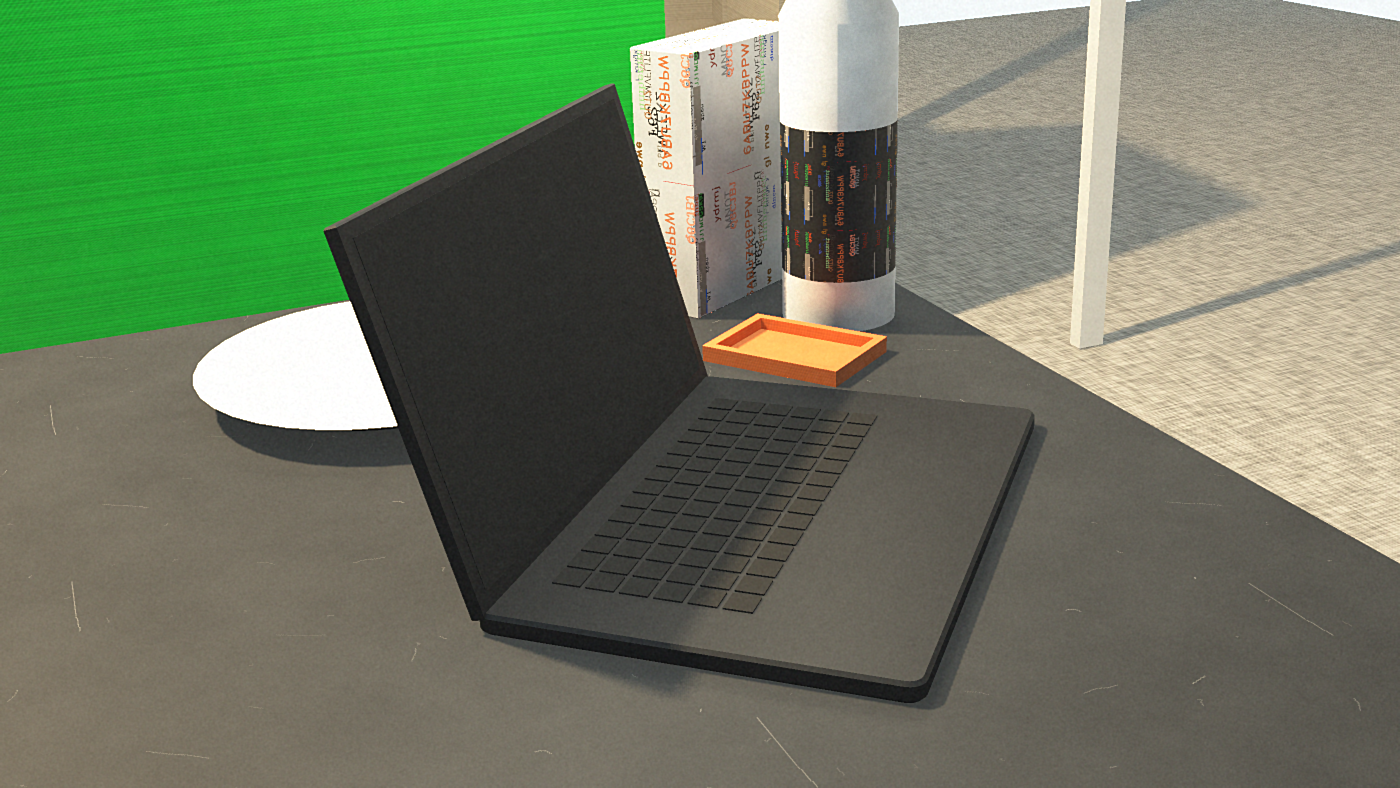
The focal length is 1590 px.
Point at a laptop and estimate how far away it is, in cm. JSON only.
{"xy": [647, 449], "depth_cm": 99.3}
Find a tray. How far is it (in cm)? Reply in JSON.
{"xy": [795, 349], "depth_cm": 117.3}
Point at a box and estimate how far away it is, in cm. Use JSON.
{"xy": [713, 156], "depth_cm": 122.2}
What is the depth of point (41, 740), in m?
0.739
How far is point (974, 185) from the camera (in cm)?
406.7
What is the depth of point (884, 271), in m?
1.208
